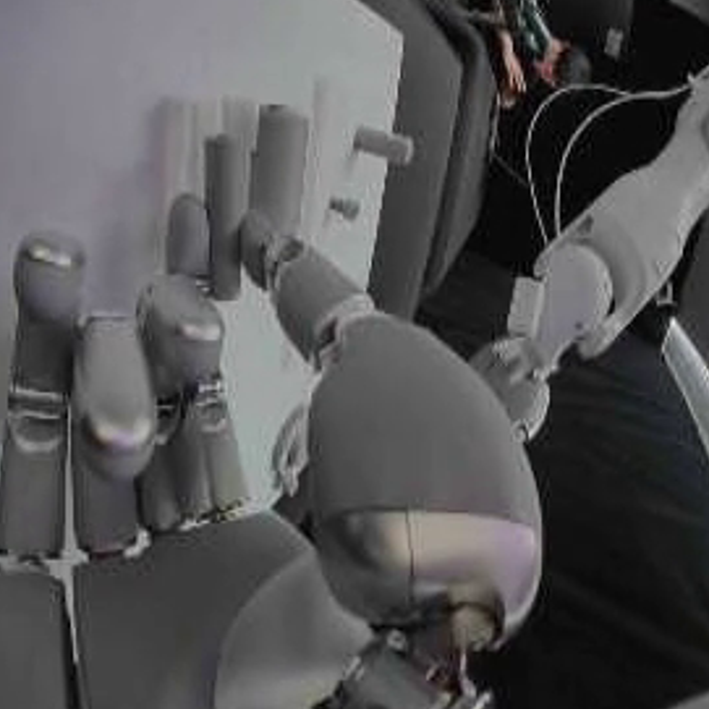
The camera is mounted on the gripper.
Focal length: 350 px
What is the depth value of the spot at (x=333, y=6)? Give it in centimetres. Digits only. -> 18.7
What distance is the spot at (x=194, y=160) from the camera at? Give it in centimetres. Digits only. -> 13.4
Guess how far the spot at (x=150, y=61) is from the lens. Give it in centimetres. Digits only. -> 9.8
Looking at this photo, what's the depth of the spot at (x=234, y=98)? Give it in centimetres. Digits only. -> 14.2
please estimate depth for the spot at (x=113, y=69)
Give it in centimetres. Digits only. -> 8.6
Roughly how much farther back than the spot at (x=247, y=362) is the spot at (x=299, y=438)? Give it in centimetres. Digits only. -> 10.2
